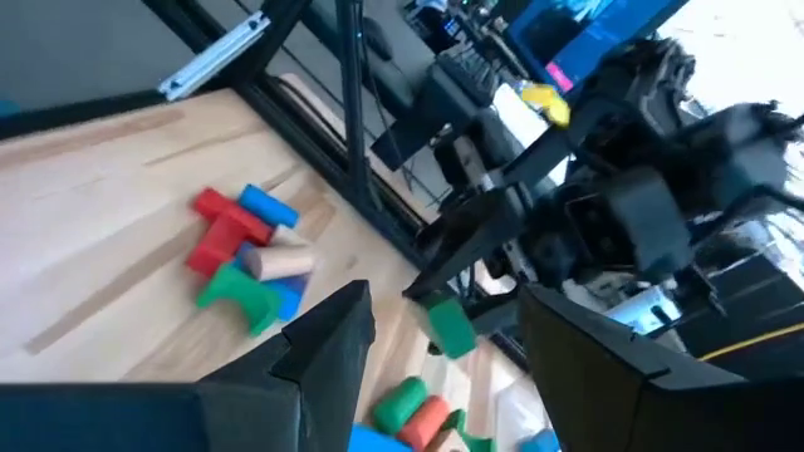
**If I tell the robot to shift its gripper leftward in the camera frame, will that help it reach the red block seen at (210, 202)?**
yes

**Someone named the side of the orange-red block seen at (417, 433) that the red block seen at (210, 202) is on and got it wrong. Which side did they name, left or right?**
right

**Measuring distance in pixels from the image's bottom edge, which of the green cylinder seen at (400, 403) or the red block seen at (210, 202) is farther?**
the red block

